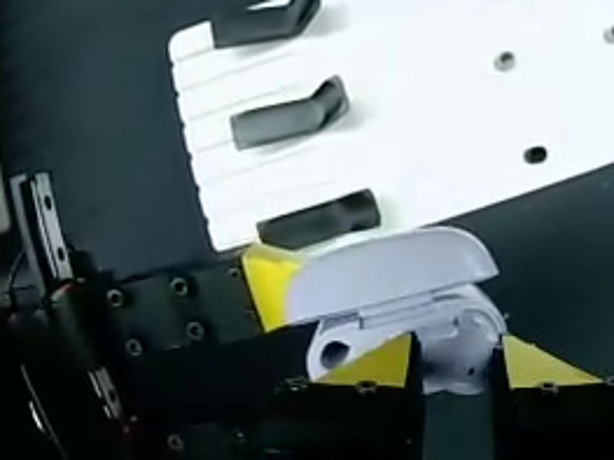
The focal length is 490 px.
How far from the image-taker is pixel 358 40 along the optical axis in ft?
0.92

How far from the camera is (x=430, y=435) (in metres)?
0.30

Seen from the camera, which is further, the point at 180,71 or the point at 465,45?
the point at 180,71

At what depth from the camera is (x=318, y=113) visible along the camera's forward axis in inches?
10.26

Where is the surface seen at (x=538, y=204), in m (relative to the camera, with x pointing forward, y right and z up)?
(0.277, 0.140, 0.014)

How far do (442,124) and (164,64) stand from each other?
0.19 metres

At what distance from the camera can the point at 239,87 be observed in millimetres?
293

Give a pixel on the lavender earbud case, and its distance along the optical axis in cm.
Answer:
(414, 323), 11.7 cm

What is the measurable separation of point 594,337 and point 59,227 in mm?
303

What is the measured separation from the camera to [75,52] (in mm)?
320

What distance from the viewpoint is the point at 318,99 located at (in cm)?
25.8

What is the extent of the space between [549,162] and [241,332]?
0.741 ft

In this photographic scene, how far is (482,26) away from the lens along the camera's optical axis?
0.27 m

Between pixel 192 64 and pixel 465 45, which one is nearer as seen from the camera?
pixel 465 45

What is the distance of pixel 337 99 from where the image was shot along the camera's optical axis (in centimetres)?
25.3

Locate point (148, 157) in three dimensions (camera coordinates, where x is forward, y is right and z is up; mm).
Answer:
(313, -107, 43)

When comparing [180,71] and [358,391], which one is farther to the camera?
[180,71]

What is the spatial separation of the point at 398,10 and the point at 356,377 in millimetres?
241
